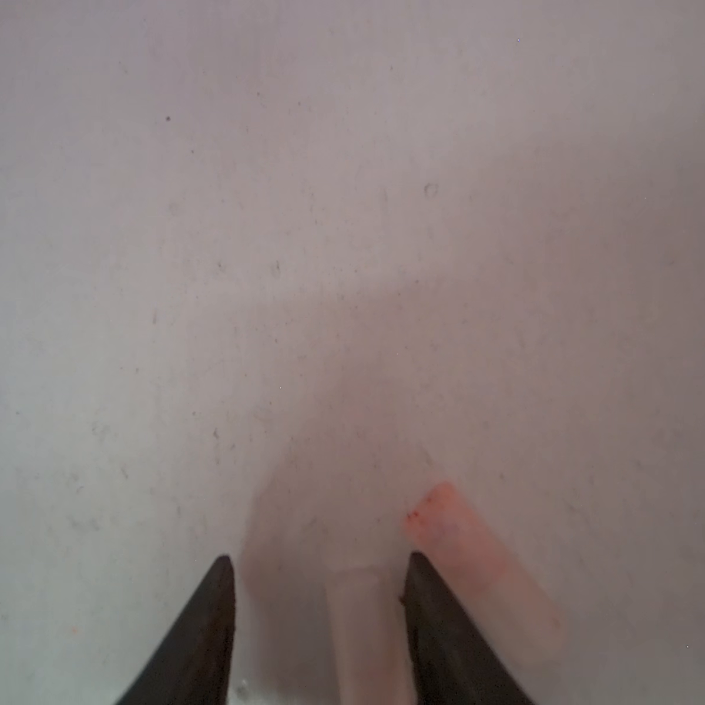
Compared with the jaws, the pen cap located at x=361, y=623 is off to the right.
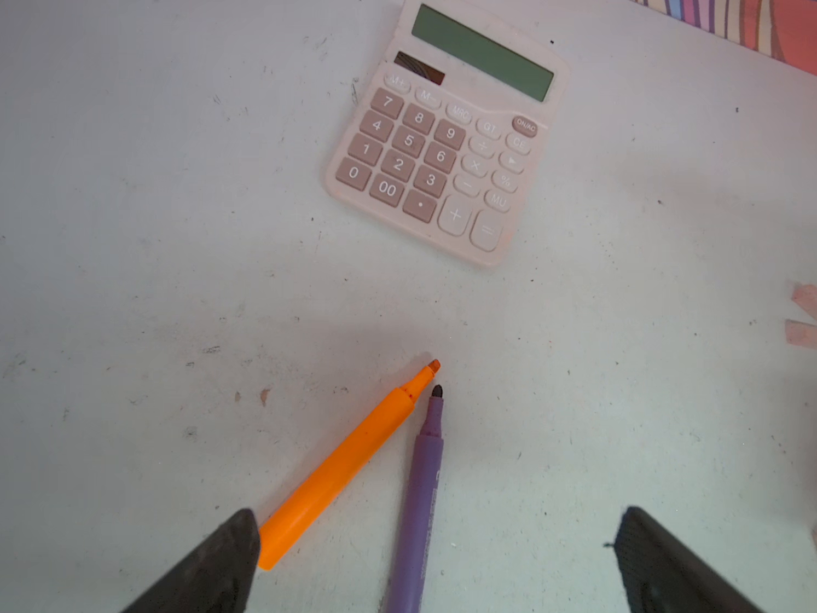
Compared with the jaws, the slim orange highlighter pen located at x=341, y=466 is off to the left.
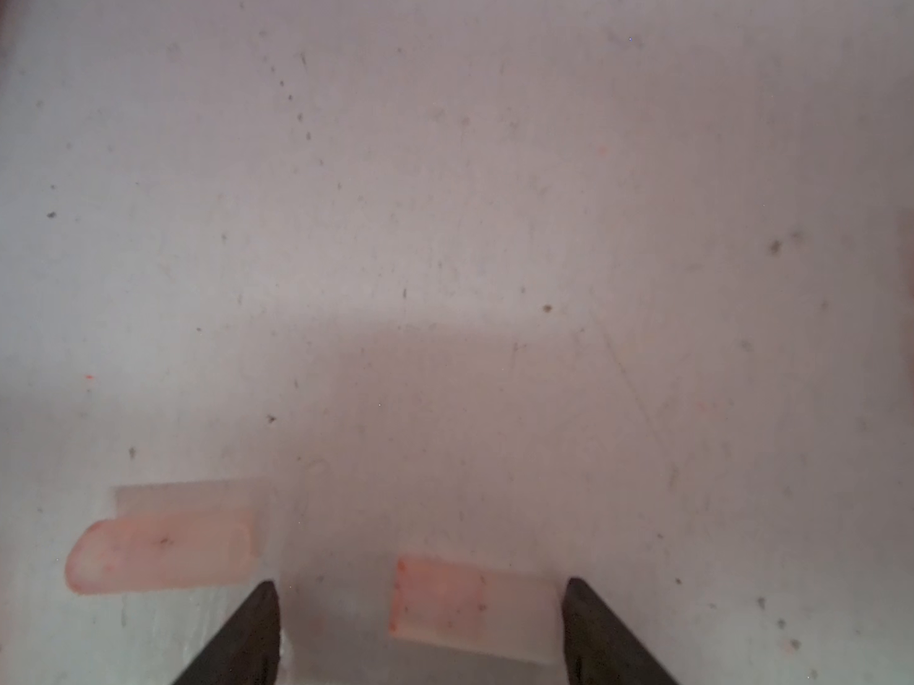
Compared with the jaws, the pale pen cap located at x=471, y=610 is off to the right.
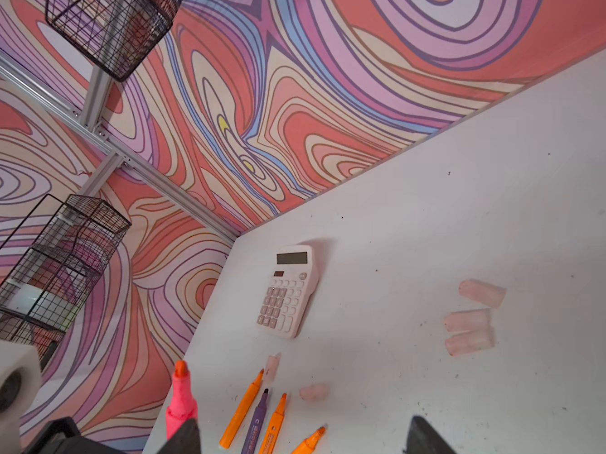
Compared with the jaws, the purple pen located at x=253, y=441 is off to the left.
